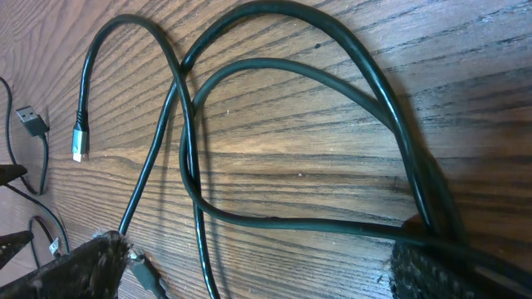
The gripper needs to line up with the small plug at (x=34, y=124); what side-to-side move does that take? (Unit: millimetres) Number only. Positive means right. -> -234
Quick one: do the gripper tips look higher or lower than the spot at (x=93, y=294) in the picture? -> higher
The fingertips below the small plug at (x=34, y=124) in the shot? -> yes
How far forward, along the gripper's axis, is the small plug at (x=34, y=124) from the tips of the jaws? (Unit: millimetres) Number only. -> 183
